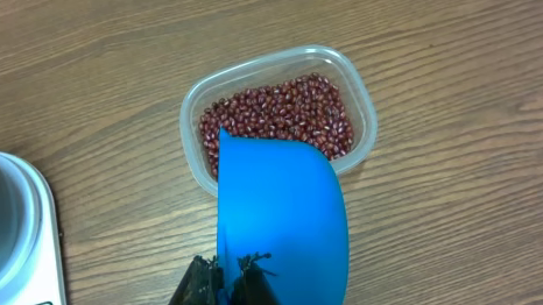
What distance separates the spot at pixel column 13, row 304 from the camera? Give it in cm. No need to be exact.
Approximately 32 cm.
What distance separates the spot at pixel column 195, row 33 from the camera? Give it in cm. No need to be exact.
Approximately 42 cm.
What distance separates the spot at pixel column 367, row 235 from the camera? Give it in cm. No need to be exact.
Approximately 36 cm.
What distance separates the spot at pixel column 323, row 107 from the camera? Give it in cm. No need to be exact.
Approximately 35 cm.
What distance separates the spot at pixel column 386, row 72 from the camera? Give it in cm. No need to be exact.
Approximately 41 cm.
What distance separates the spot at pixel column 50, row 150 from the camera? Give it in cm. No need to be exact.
Approximately 38 cm.
